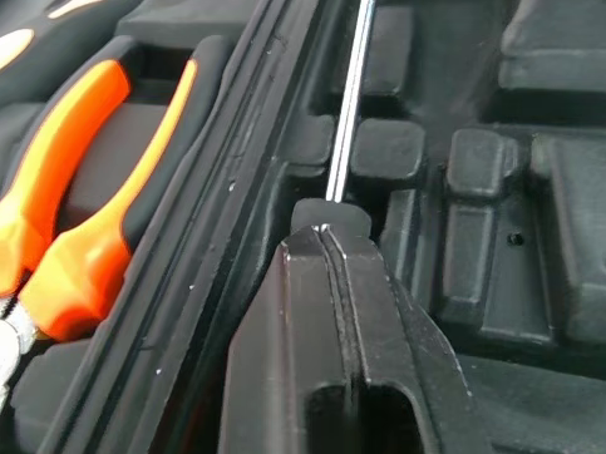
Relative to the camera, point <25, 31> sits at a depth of 15.3 cm.
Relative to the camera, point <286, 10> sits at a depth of 15.0 cm.
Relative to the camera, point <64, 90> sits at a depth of 13.8 cm.
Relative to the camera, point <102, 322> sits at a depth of 9.4 cm.
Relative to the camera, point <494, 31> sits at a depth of 15.1 cm.
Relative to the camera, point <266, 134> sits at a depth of 11.7 cm.
